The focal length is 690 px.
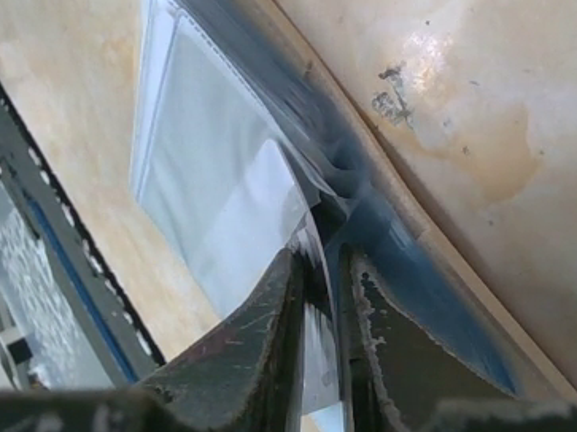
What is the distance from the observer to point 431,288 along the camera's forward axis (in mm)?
133

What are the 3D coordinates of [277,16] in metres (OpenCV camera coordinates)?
(-0.002, -0.043, 0.146)

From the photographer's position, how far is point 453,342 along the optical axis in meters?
0.134

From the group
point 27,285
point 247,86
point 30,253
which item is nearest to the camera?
point 247,86

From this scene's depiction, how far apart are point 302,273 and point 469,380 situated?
2.32 inches

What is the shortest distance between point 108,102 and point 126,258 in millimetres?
102

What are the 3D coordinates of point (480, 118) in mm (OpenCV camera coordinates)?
(32, -16, 112)

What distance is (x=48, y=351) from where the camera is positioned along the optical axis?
28.98 inches

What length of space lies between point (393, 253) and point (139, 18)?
0.126m

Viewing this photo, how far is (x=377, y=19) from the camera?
4.87 inches

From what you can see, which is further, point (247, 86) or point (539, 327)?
point (247, 86)

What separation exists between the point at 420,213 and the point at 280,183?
3.2 centimetres

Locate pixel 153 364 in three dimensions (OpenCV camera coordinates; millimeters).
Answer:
(-74, 82, 395)

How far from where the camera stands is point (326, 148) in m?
0.139

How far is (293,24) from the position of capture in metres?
0.146

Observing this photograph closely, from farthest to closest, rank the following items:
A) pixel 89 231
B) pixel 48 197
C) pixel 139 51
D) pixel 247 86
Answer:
pixel 48 197 > pixel 89 231 > pixel 139 51 > pixel 247 86

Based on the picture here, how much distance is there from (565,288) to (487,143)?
1.08 inches

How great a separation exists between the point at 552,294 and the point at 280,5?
0.082 meters

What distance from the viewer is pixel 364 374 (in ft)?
0.284

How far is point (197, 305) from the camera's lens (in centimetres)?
28.5

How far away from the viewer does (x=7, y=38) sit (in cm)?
38.1

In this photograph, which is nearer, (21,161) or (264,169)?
(264,169)
